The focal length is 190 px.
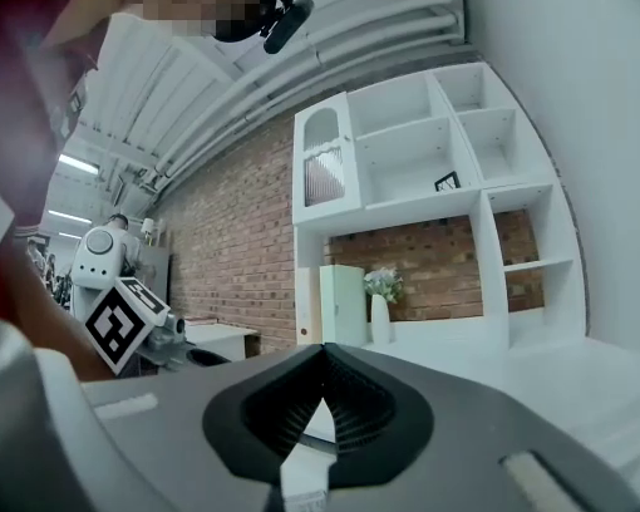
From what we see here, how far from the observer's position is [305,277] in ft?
2.302

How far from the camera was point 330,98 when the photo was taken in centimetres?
79.1

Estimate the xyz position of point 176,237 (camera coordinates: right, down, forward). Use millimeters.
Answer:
(-1823, -227, 2099)

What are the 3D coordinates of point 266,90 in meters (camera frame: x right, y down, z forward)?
(-0.435, -1.304, 1.201)

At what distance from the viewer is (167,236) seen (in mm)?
2282

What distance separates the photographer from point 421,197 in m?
0.562

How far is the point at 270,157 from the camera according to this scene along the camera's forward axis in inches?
55.40

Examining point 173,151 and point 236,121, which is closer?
point 236,121

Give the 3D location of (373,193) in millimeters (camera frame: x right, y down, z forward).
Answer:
(257, -301, 873)

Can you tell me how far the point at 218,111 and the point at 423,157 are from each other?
2018 mm

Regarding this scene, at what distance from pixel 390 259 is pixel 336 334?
0.451 m

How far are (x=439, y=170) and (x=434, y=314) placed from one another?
660 millimetres

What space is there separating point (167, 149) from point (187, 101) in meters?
1.002

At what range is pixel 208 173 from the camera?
6.232ft

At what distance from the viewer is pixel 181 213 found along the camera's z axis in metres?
2.121

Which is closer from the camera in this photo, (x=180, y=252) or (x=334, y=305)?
(x=334, y=305)

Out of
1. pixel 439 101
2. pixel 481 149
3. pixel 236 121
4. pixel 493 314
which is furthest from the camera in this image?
pixel 236 121

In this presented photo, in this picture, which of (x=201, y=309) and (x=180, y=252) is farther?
(x=180, y=252)

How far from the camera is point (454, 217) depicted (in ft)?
2.431

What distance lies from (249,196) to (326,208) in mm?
1001

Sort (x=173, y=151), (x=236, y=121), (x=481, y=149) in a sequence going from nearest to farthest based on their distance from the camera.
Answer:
(x=481, y=149)
(x=236, y=121)
(x=173, y=151)

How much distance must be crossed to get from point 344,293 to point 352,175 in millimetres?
439

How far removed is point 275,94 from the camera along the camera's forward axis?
51.01 inches
